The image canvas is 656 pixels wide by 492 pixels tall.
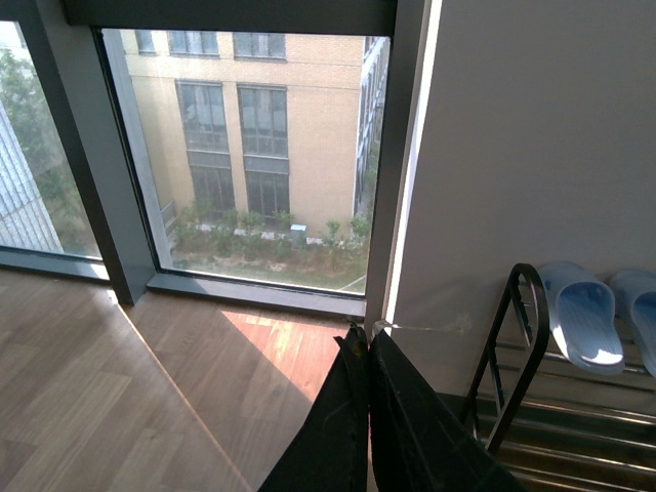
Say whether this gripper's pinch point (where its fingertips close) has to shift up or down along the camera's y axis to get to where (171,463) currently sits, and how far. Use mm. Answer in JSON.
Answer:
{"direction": "down", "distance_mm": 444}

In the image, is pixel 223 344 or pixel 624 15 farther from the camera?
pixel 223 344

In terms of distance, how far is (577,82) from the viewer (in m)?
0.522

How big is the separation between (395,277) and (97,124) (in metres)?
0.833

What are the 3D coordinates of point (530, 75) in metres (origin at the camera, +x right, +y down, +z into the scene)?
(0.264, -0.230, 0.529)

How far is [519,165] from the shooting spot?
23.33 inches

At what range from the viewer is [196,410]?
0.997 metres

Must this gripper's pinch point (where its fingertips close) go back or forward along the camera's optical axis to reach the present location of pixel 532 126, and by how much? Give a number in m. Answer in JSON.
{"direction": "forward", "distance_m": 0.460}

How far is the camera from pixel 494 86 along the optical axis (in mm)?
545

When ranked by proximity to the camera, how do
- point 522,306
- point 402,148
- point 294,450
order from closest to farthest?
point 294,450, point 522,306, point 402,148

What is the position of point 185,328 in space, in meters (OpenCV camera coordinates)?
(-0.429, 0.231, 1.226)

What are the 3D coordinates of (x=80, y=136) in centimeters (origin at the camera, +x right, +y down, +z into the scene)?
(-59.3, -27.5, 97.2)

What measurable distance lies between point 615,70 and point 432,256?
35.5cm

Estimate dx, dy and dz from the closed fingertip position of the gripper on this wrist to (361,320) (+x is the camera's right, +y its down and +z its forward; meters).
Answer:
(0.091, 0.184, 1.124)

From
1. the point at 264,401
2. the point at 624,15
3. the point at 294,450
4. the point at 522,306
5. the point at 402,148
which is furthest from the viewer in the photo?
the point at 264,401

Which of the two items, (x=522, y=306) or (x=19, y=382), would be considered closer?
(x=522, y=306)

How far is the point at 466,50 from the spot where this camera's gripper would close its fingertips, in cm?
54.0

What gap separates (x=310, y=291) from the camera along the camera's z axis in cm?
131.1

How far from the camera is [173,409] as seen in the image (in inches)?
39.44

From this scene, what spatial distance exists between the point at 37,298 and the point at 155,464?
2.623 ft

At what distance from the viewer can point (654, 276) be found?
60.6cm

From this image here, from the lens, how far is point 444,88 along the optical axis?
0.557 metres

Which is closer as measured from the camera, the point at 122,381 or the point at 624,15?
the point at 624,15

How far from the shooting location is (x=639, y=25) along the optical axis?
1.566 ft

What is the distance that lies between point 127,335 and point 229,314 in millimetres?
299

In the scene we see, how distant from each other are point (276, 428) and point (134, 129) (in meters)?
0.865

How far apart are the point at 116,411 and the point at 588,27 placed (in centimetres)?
118.2
